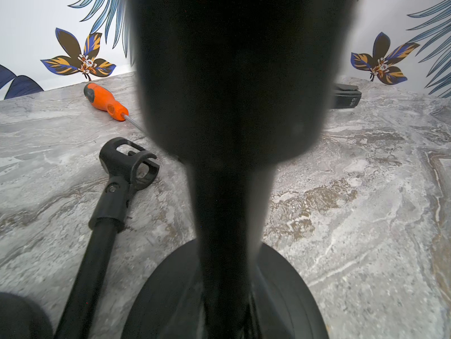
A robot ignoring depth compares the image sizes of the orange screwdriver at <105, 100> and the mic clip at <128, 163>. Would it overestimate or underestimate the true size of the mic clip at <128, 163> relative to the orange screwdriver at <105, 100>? overestimate
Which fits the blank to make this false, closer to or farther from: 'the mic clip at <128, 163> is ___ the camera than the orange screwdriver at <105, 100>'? farther from
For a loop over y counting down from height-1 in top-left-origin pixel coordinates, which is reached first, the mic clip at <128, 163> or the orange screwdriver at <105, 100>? the mic clip
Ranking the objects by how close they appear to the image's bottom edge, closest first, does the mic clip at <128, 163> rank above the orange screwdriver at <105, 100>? yes
